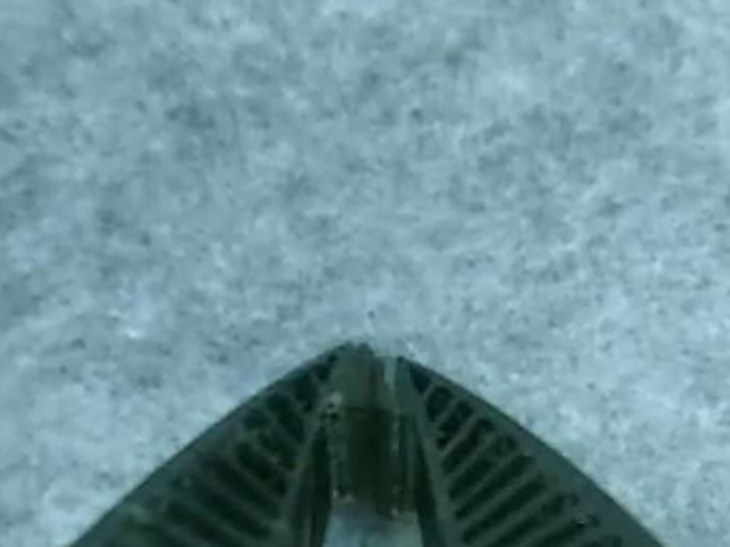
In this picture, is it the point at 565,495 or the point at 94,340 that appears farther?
the point at 94,340

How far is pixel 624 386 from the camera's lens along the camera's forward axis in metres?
0.121

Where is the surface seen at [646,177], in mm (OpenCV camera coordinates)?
(34, -12, 113)

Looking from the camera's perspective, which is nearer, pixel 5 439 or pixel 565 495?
pixel 565 495

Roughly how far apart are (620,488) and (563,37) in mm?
58

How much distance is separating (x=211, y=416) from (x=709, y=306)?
0.065 meters

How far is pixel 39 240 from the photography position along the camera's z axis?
122 millimetres

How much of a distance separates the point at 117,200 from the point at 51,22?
22mm

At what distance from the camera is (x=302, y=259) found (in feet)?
0.394

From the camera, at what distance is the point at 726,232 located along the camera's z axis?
0.114 m

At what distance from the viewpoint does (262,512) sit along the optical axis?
9.7cm

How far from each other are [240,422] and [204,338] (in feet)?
0.065

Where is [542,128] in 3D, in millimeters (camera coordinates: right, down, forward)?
(21, -17, 112)

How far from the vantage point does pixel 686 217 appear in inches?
4.49

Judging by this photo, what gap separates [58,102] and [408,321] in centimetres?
5.0

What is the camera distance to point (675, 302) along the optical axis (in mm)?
117

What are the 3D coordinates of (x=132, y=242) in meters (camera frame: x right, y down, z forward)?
(-0.029, -0.004, 0.122)

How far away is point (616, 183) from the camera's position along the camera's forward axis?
114 millimetres

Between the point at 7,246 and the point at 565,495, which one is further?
the point at 7,246

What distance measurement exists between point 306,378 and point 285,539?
0.98 inches

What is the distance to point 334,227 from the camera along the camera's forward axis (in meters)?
0.119
